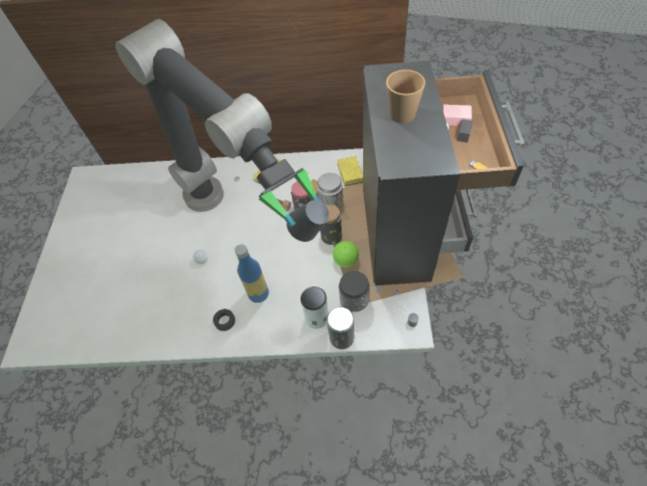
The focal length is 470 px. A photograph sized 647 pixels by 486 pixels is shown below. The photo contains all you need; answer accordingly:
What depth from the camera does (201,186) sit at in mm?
1428

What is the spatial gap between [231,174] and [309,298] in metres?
0.614

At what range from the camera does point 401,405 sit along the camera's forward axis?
6.618 ft

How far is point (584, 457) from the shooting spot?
185.9cm

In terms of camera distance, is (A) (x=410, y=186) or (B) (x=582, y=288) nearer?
(A) (x=410, y=186)

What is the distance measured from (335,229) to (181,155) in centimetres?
47.2

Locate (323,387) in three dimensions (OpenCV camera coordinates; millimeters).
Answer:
(-3, 643, 2083)

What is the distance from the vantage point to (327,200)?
1.372 meters

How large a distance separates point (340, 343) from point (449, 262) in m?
0.402

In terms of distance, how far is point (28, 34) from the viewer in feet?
4.612

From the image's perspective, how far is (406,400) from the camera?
2.027m

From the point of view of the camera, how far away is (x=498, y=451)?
189.2 centimetres

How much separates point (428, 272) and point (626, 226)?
69.57 inches

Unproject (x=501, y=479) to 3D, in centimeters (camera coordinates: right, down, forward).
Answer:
(70.0, 93.3, 183.7)

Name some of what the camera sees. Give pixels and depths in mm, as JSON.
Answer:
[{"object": "cup", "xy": [404, 102], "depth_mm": 950}, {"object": "block", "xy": [456, 114], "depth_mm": 1092}, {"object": "jar", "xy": [354, 291], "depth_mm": 1188}]

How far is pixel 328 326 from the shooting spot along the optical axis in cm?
111.7

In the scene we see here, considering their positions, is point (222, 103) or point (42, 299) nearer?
point (222, 103)

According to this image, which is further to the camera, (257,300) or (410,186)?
(257,300)
